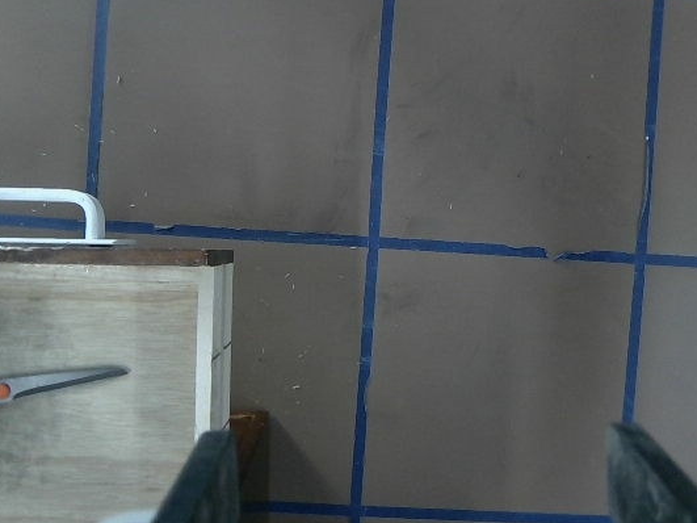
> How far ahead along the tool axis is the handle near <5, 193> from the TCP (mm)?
roughly 221 millimetres
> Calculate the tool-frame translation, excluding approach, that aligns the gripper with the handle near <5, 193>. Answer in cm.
left 24.1 centimetres, up 5.2 centimetres
